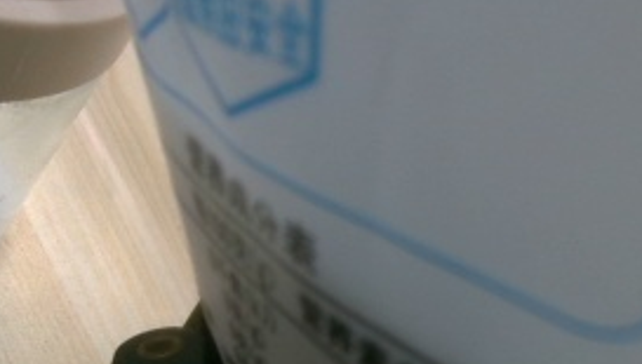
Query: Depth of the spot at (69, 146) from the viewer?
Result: 169 mm
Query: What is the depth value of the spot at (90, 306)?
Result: 144 mm
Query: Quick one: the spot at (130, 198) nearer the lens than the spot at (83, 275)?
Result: no
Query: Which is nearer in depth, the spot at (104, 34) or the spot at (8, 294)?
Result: the spot at (104, 34)
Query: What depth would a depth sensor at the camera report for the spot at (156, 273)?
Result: 164 mm
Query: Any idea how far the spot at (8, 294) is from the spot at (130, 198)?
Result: 49 mm
